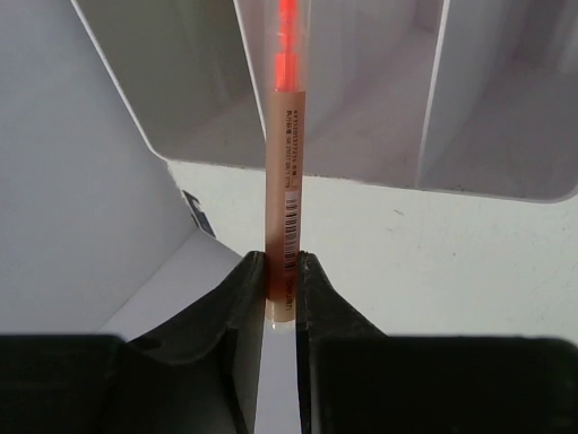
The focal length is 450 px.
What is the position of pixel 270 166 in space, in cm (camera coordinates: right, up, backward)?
(-0.5, 1.5, -13.4)

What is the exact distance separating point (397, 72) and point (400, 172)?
5.9 cm

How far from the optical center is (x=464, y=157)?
0.167 meters

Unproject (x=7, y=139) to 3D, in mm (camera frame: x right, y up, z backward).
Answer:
(-296, 81, -468)

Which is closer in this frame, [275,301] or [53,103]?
[275,301]

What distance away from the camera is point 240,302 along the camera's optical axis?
0.320 ft

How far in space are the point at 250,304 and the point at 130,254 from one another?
2.120 ft

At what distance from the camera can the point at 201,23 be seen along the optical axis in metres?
0.170

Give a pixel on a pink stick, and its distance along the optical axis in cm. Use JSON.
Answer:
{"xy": [284, 152], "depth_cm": 13.0}

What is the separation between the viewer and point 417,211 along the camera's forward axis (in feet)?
1.090

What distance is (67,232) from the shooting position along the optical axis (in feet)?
1.916

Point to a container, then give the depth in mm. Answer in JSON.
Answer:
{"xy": [510, 170], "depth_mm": 161}

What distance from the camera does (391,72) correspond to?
0.655 feet

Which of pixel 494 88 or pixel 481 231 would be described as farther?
pixel 481 231

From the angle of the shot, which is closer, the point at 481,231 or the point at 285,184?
the point at 285,184

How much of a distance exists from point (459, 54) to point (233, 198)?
0.445 meters

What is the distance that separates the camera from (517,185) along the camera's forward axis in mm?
157

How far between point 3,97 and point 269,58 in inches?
17.08

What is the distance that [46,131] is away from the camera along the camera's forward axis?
498 millimetres
